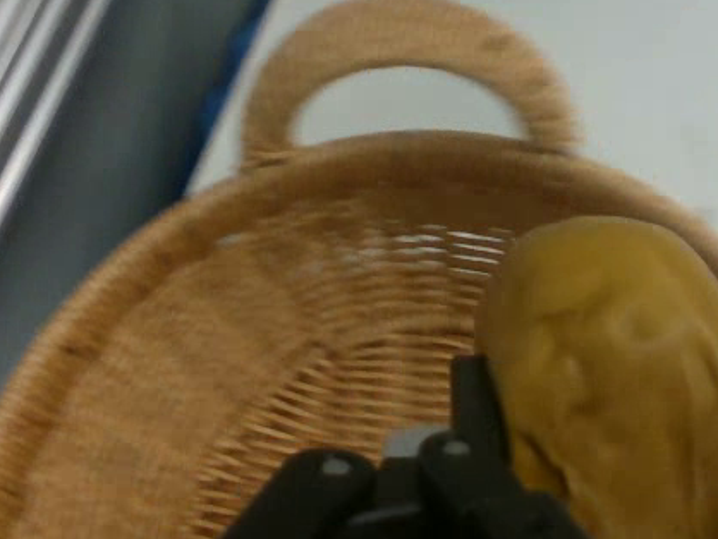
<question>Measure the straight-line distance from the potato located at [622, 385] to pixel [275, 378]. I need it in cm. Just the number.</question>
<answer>24.0</answer>
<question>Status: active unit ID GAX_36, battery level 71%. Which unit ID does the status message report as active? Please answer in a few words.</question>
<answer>GAX_36</answer>
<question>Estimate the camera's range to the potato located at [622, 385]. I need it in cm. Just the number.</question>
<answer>15.0</answer>
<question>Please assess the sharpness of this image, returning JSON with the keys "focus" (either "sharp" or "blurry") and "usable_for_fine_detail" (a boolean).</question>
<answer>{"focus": "blurry", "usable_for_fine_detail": false}</answer>
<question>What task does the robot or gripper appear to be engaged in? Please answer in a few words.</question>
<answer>Handling an item at a basket</answer>
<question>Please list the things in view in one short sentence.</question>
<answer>The photo shows a woven basket with a handle, a lumpy yellowish-brown object, dark gripper parts and a pale surface.</answer>
